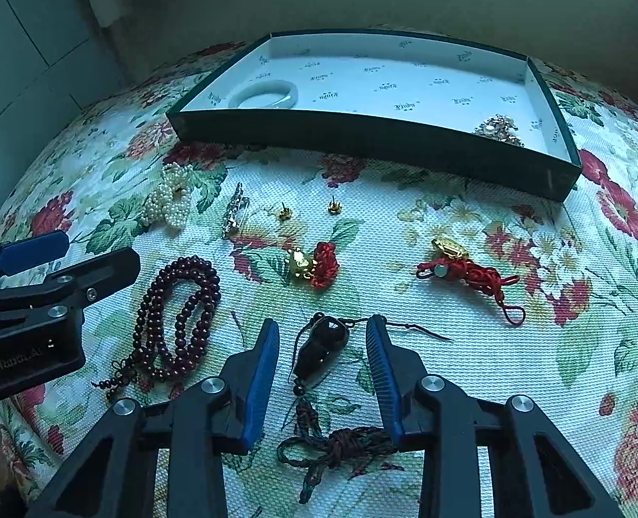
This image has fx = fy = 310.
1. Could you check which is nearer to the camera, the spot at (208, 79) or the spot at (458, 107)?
The spot at (458, 107) is closest.
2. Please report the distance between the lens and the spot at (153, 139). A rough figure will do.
About 278 millimetres.
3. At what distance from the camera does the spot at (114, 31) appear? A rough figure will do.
Maybe 487 millimetres.
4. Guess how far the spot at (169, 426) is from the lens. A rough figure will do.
Its depth is about 64 millimetres.
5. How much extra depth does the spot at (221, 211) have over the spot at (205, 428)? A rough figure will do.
138 millimetres.
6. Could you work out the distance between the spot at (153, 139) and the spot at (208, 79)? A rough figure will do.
About 88 millimetres.
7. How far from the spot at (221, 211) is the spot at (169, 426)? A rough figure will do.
Somewhere around 157 millimetres.
